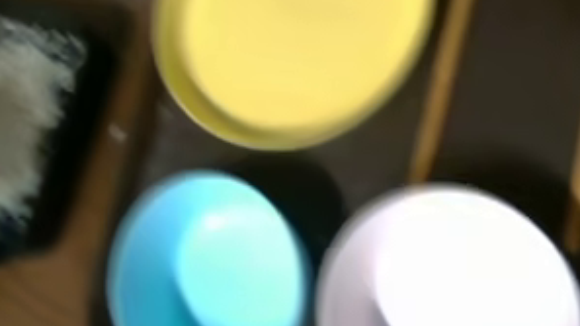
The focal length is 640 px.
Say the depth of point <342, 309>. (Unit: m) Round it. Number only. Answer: 0.33
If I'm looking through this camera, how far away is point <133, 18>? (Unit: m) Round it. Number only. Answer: 0.46
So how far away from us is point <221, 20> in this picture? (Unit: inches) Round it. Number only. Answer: 17
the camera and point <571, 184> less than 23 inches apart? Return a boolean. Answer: True
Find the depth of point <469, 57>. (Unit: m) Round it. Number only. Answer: 0.36
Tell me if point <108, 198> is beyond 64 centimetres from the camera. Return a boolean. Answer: False
